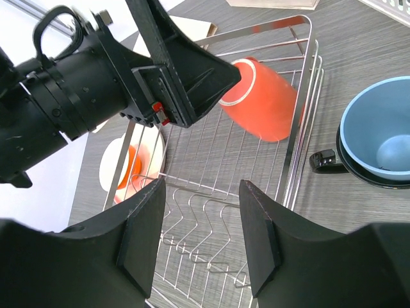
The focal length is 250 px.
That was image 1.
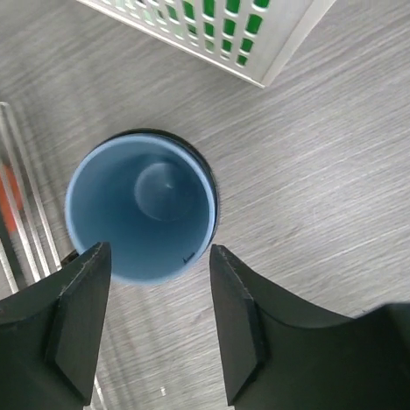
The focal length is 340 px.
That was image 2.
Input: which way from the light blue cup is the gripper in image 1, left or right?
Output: left
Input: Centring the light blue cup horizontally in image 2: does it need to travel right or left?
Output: right
